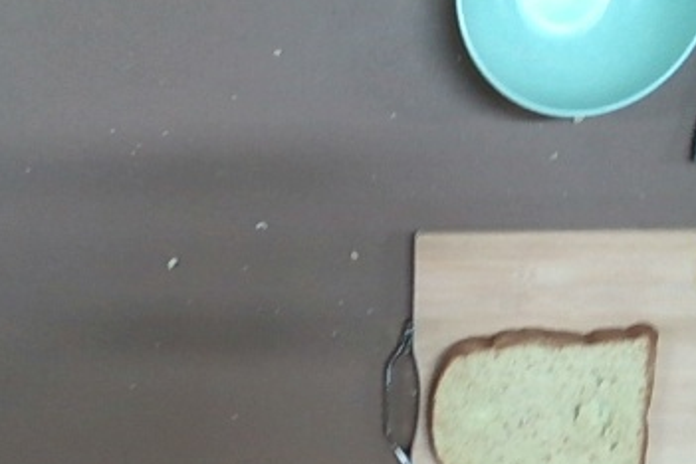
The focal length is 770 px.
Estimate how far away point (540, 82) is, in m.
0.434
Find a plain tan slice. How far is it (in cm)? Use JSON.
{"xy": [544, 407], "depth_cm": 50.9}
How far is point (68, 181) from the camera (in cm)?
50.8
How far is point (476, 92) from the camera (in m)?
0.467
